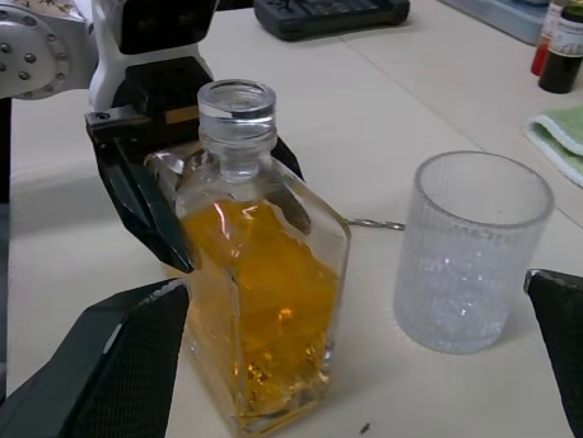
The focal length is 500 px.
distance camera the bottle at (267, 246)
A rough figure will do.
About 18 centimetres.
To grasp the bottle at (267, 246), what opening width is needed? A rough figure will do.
About 6 centimetres.
